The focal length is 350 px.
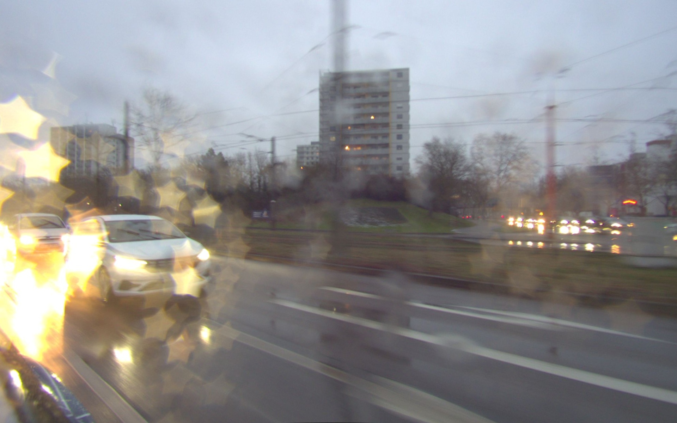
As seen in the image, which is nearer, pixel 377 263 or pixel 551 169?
pixel 377 263

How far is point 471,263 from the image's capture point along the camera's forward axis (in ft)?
32.8

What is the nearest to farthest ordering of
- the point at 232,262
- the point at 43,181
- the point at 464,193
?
the point at 232,262, the point at 43,181, the point at 464,193

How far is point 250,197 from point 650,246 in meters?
58.7

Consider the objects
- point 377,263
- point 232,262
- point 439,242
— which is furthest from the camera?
point 439,242

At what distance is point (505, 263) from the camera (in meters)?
10.6

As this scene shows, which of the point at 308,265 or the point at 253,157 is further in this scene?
the point at 253,157

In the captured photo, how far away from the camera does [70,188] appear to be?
32523mm

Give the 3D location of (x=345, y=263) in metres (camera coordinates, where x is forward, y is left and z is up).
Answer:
(9.72, -0.32, -1.43)

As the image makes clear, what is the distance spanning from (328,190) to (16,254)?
46538 mm

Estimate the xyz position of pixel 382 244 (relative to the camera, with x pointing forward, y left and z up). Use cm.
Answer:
(2000, -282, -186)

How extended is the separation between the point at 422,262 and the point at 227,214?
58296 mm

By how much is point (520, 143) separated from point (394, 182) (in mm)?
30769

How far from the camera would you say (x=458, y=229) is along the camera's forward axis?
4840cm

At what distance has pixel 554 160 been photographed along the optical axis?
27.3 metres

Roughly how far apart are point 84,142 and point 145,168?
75.2 feet

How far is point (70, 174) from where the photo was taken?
32.8 m

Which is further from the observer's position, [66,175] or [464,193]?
[464,193]

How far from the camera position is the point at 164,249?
6.95 m

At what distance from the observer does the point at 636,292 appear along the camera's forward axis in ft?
18.6

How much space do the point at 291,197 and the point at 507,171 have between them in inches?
2017

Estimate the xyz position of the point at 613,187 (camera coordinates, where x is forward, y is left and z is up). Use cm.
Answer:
(3256, -2592, 206)

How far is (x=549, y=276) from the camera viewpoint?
7.18 meters
